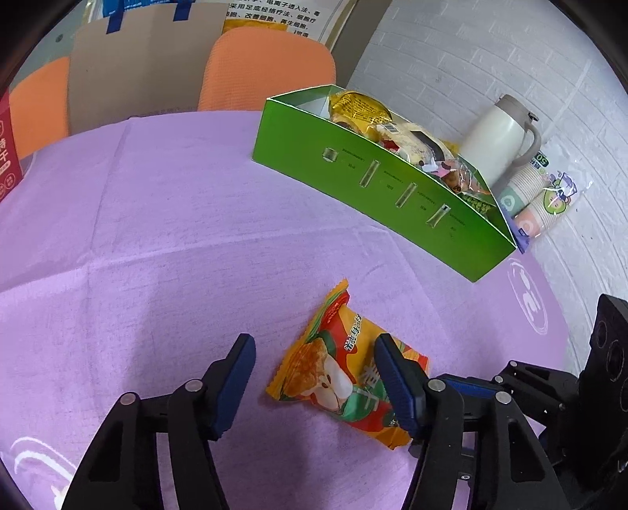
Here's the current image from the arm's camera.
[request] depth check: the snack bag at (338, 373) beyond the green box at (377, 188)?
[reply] No.
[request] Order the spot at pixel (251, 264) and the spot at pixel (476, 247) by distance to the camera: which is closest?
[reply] The spot at pixel (251, 264).
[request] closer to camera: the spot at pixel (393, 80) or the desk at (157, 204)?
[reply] The desk at (157, 204).
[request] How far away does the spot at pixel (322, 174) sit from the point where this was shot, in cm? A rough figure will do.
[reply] 21 cm.
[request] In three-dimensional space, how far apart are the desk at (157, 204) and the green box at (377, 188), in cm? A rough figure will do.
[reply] 18 cm.
